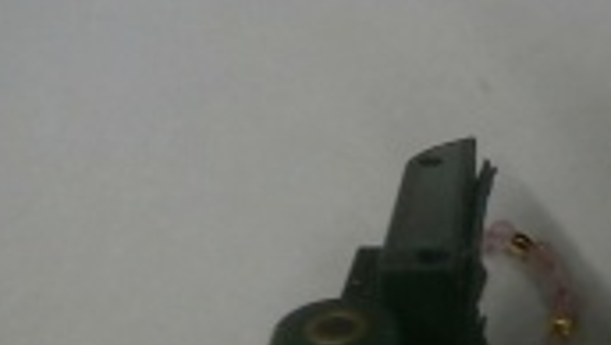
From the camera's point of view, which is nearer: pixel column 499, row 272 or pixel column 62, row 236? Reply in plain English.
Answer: pixel column 499, row 272
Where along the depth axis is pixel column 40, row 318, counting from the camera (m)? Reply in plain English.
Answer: Looks like 0.139 m.
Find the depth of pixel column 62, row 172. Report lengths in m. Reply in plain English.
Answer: That's 0.153 m.
